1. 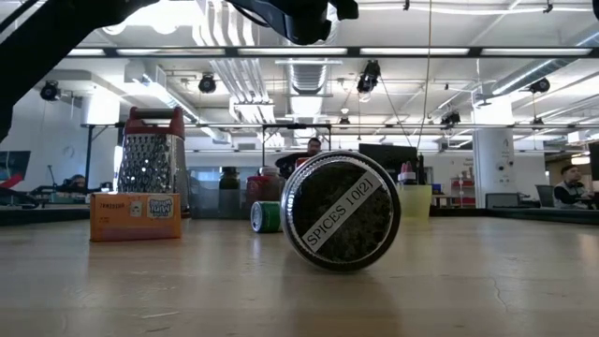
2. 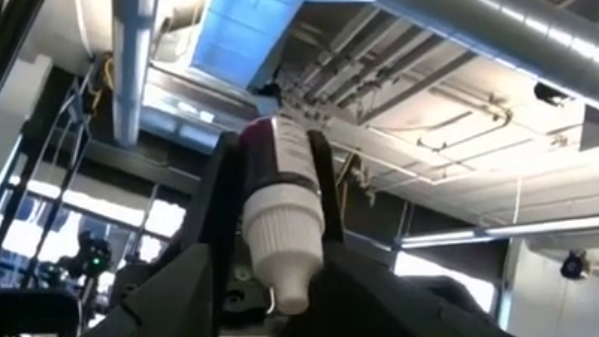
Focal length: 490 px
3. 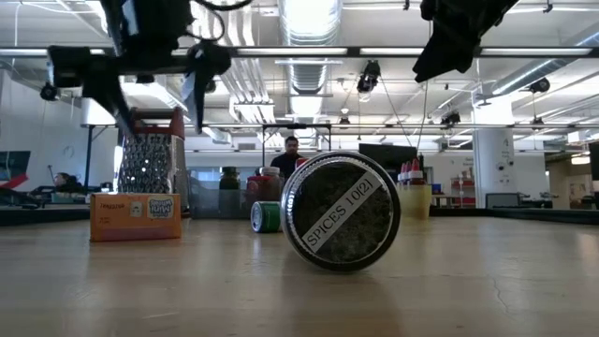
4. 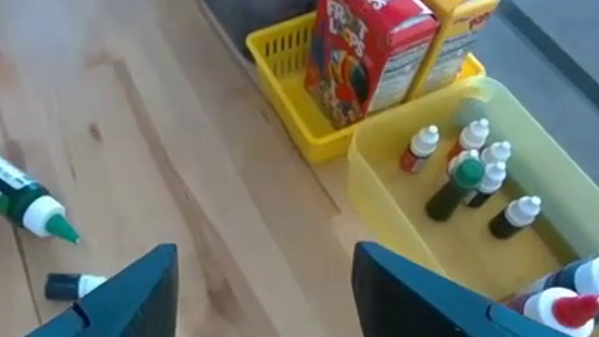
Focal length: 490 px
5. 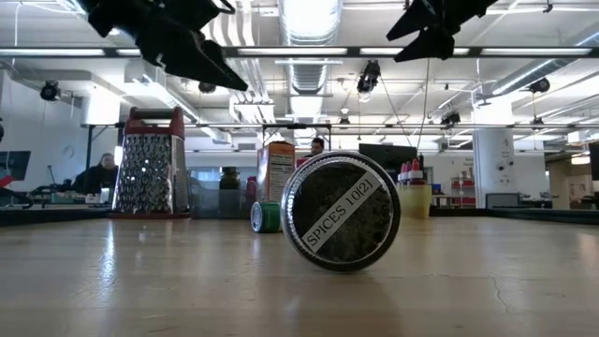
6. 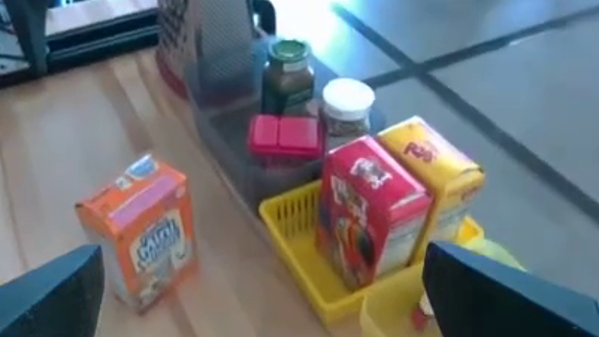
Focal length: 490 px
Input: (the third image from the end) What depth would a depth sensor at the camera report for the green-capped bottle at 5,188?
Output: Around 1.0 feet.
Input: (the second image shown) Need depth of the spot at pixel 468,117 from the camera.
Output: I'd say 11.7 feet.
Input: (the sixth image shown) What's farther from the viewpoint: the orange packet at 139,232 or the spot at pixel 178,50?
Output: The spot at pixel 178,50, I'd say.
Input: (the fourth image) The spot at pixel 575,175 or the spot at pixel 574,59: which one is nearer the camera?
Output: Should be the spot at pixel 575,175.
